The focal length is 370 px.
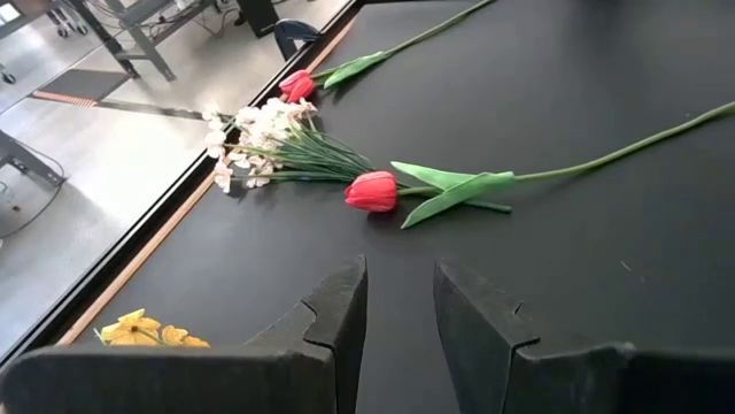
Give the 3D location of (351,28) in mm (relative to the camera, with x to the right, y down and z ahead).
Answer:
(-29, -299, 609)

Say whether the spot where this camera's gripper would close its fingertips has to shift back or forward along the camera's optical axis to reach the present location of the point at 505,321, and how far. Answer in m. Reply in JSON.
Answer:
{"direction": "back", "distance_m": 0.043}

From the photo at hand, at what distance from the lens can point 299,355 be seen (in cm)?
3.8

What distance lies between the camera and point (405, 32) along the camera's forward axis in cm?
54.4

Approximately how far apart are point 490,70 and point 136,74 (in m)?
4.109

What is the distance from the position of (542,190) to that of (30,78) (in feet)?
20.459

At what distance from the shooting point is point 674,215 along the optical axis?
0.835ft

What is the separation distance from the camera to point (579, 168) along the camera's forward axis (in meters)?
0.298

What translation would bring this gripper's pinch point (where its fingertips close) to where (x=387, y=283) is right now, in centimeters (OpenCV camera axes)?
(0.4, 3.8, 18.0)

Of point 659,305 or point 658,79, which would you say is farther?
point 658,79

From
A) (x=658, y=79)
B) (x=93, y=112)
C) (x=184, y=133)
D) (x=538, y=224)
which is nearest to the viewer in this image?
(x=538, y=224)

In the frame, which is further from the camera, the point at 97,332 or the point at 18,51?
the point at 18,51

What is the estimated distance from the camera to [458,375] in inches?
3.36

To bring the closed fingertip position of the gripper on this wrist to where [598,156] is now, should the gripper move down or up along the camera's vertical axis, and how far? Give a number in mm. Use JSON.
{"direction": "up", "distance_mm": 63}

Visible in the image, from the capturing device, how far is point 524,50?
42.9 centimetres

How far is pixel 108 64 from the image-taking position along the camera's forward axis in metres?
3.969

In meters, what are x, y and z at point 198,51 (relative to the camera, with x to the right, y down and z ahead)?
(-1.598, -1.477, 3.437)

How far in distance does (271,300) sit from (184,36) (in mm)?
4382

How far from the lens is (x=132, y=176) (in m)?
2.377

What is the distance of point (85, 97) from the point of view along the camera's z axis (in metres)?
3.584

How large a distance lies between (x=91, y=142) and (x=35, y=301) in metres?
1.532

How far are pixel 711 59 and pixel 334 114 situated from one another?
37.6 centimetres

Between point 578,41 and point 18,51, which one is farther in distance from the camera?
point 18,51

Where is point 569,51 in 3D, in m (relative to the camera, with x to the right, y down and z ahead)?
(0.217, -0.173, 0.402)

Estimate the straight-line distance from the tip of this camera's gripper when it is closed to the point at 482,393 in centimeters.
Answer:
4.3

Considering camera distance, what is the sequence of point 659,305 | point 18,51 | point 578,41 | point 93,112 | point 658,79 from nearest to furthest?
point 659,305 < point 658,79 < point 578,41 < point 93,112 < point 18,51

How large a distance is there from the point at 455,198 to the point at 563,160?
9.9 cm
